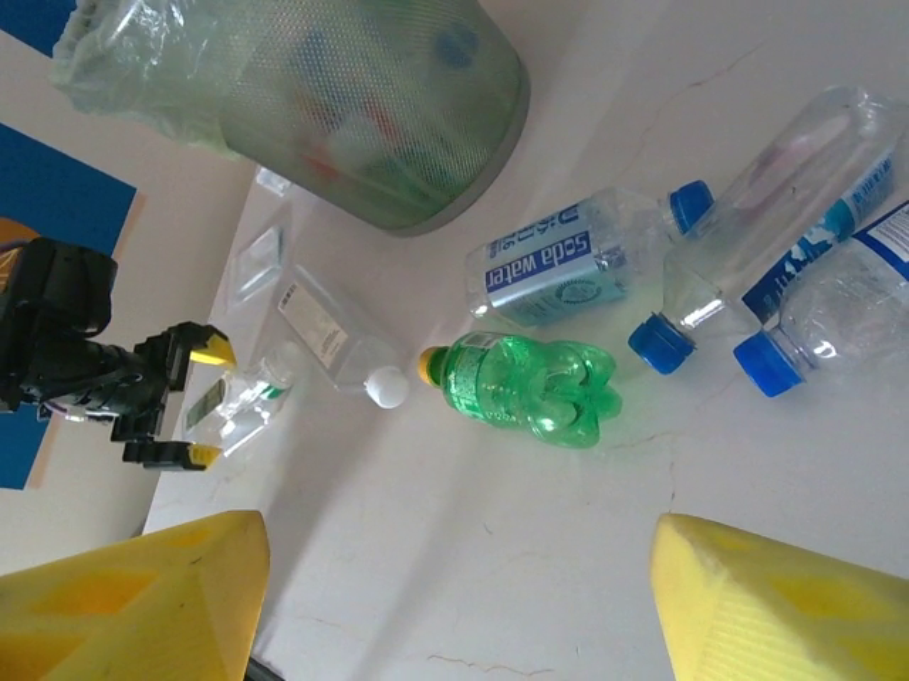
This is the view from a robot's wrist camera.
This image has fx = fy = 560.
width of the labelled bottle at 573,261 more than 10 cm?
No.
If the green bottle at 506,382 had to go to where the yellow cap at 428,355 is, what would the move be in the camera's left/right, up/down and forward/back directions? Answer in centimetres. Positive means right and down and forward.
[-5.0, -1.4, +8.9]
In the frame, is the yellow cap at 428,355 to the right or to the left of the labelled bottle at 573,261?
left
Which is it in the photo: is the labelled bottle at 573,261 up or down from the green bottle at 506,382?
up
